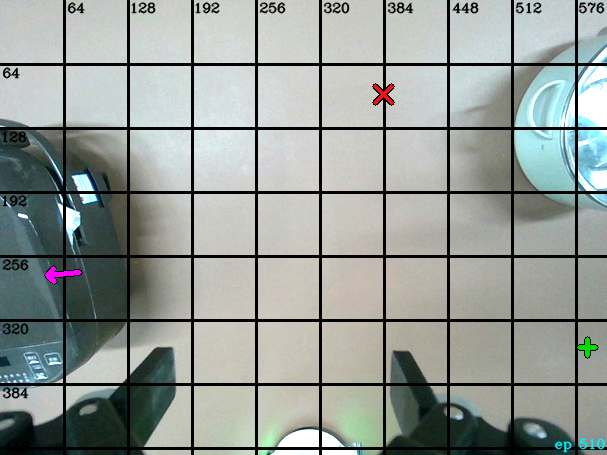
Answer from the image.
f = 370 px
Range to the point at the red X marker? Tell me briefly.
Depth: 58.5 cm.
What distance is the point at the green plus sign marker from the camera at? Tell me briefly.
Looks like 66.0 cm.
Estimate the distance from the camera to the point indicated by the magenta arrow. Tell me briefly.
Close to 48.3 cm.
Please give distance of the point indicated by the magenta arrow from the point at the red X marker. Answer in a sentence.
It comes to 55.2 cm.
